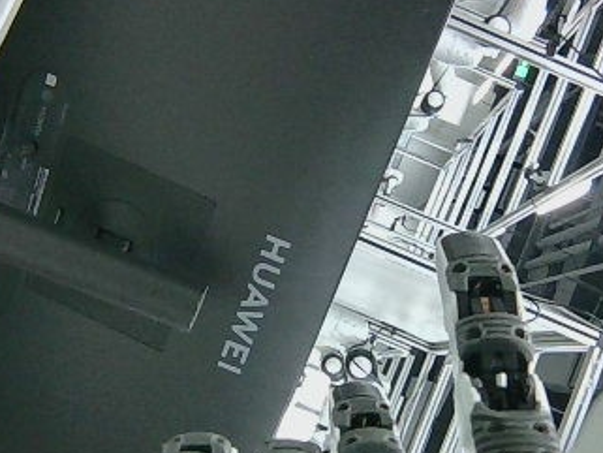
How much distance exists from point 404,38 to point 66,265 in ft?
0.863

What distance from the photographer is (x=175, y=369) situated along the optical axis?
640 mm

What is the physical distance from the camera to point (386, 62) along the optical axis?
0.579 meters

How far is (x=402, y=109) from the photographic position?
581 millimetres

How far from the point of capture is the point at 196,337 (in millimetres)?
631

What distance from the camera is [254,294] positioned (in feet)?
2.028

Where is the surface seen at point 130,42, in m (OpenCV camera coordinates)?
(-0.119, -0.128, 0.614)

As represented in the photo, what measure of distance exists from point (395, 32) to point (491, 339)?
40.8 cm

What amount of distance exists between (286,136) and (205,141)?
0.058m

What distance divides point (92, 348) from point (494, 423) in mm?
517

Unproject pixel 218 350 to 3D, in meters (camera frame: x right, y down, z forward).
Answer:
(-0.060, 0.090, 0.630)

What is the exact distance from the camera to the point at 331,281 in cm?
60.8

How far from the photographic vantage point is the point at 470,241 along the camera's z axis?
8.49 inches

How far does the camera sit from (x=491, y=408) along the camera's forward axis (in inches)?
7.22

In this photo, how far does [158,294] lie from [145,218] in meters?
0.088

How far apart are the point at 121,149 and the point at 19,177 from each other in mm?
83

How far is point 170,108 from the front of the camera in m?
0.613

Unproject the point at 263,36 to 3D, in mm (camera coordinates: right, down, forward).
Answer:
(-25, -128, 593)
